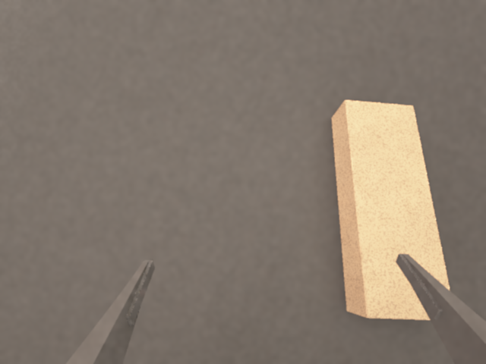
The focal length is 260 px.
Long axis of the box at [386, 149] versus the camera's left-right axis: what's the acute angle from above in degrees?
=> about 88 deg
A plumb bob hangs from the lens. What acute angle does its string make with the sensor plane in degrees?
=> about 71 deg
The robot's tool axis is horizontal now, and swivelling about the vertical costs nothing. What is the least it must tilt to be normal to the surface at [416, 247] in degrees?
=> about 90 deg
